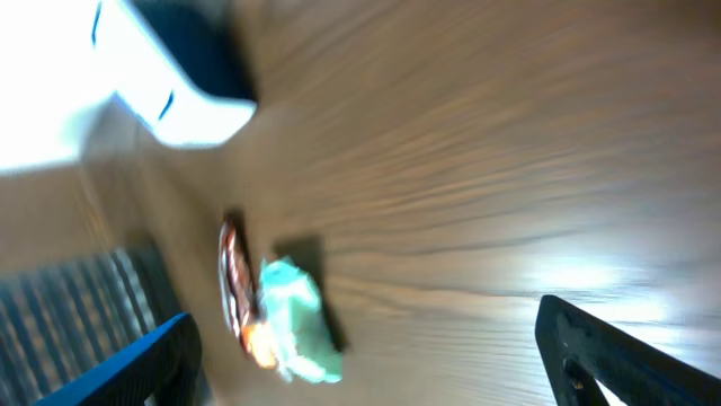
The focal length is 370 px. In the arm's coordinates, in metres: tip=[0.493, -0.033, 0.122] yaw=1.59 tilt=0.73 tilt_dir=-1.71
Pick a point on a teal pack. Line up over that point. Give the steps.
Teal pack: at (299, 321)
Going straight down, the gripper lands at: (528, 210)
Offset right in the image ≈ -0.167 m
Offset up in the image ≈ -0.138 m
Image right, in the arm's axes = (cos(yaw), sin(yaw)) = (cos(1.59), sin(1.59)) = (-0.019, 1.000)
Image up, in the arm's axes = (-sin(yaw), cos(yaw)) = (-1.000, -0.019)
Move = offset right * image right + offset up * image up = -0.167 * (-0.019, 1.000) + (-0.138) * (-1.000, -0.019) = (0.141, -0.164) m
Goal = tip + move = (0.493, -0.033) + (0.141, -0.164) = (0.634, -0.197) m
Distance to move = sqrt(0.141^2 + (-0.164)^2) = 0.216 m
Lined up before moving (within 0.02 m)? 0.216 >= 0.02, so no
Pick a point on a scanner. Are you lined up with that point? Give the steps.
Scanner: at (147, 78)
Going straight down, the gripper lands at: (528, 210)
Offset right in the image ≈ -0.287 m
Offset up in the image ≈ 0.066 m
Image right, in the arm's axes = (cos(yaw), sin(yaw)) = (cos(1.59), sin(1.59)) = (-0.019, 1.000)
Image up, in the arm's axes = (-sin(yaw), cos(yaw)) = (-1.000, -0.019)
Move = offset right * image right + offset up * image up = -0.287 * (-0.019, 1.000) + 0.066 * (-1.000, -0.019) = (-0.061, -0.288) m
Goal = tip + move = (0.493, -0.033) + (-0.061, -0.288) = (0.432, -0.321) m
Distance to move = sqrt((-0.061)^2 + (-0.288)^2) = 0.294 m
Lined up (within 0.02 m)? 0.294 >= 0.02, so no
